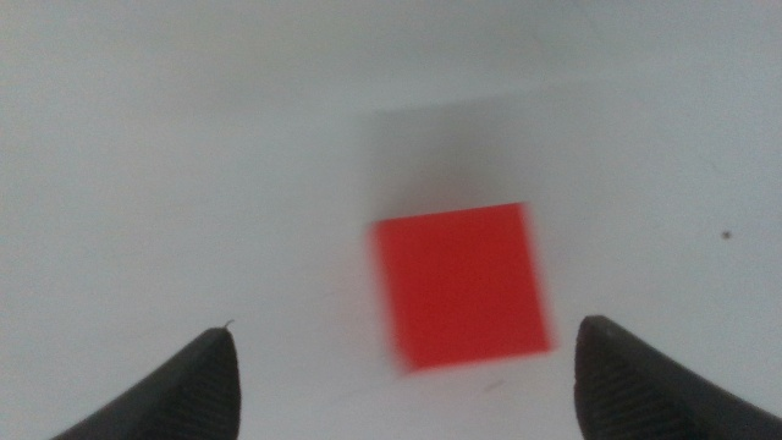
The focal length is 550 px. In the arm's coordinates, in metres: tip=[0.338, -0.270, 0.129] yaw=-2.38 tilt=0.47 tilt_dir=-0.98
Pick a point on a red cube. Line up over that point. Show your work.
Red cube: pixel (461, 284)
Going straight down, the gripper lands at: (391, 324)
Error right in the picture ≈ 0.023 m
Error up in the picture ≈ 0.013 m
Picture right, in the arm's axes = (cos(yaw), sin(yaw)) = (cos(-2.38), sin(-2.38)) = (-0.724, -0.690)
Picture up, in the arm's axes = (-sin(yaw), cos(yaw)) = (0.690, -0.724)
Move = error right * picture right + error up * picture up = 0.023 * (-0.724, -0.690) + 0.013 * (0.690, -0.724) = (-0.008, -0.025) m
Target = tip + move = (0.338, -0.270) + (-0.008, -0.025) = (0.330, -0.295) m
Distance to move = sqrt((-0.008)^2 + (-0.025)^2) = 0.026 m
Lined up before the move (within 0.02 m)? 0.026 >= 0.02, so no
